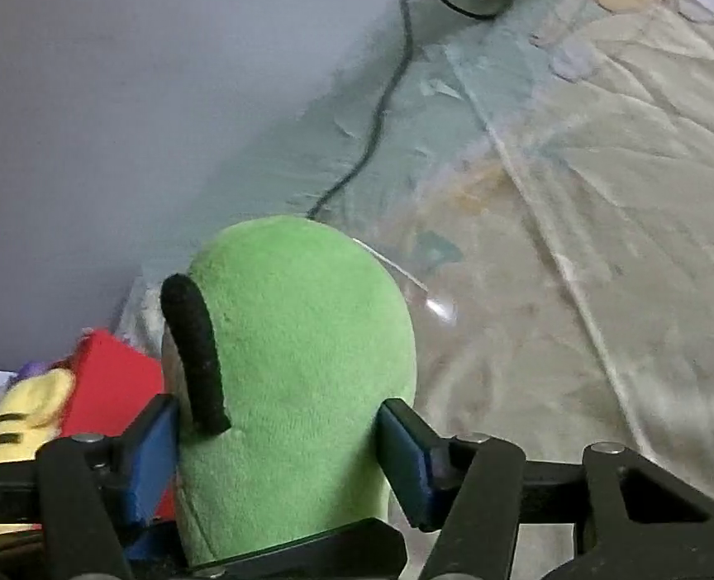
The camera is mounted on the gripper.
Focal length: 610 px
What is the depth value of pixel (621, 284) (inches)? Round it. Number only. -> 10
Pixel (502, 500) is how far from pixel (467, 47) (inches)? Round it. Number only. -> 17
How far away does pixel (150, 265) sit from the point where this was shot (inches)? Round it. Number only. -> 30
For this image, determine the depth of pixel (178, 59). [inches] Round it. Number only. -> 24
